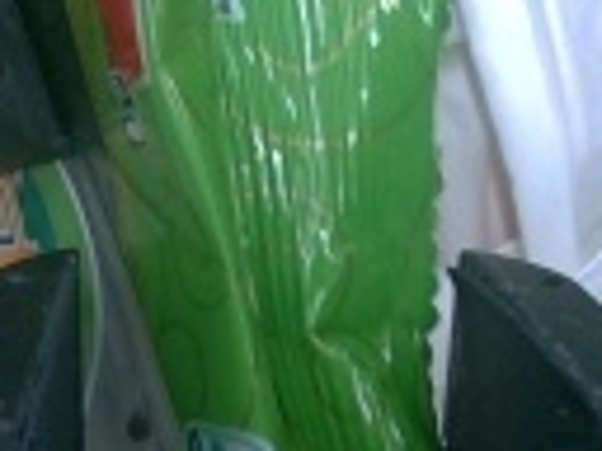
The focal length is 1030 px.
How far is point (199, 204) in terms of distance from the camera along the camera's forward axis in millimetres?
97

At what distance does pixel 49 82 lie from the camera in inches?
4.30

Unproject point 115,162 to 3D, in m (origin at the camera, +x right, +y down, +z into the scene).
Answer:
(-0.019, -0.006, 0.103)

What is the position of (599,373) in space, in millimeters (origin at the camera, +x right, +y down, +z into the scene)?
(22, 11, 78)

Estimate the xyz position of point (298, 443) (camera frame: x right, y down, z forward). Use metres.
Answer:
(0.000, 0.021, 0.098)

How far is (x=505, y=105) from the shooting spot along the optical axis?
300 mm

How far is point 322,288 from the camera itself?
0.317 ft

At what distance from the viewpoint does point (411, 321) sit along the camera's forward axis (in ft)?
0.327

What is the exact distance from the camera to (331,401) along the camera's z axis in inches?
3.82

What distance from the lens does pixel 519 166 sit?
29.2 cm

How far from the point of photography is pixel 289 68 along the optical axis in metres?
0.098

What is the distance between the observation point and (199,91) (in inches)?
3.84

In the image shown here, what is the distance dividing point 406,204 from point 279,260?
14mm
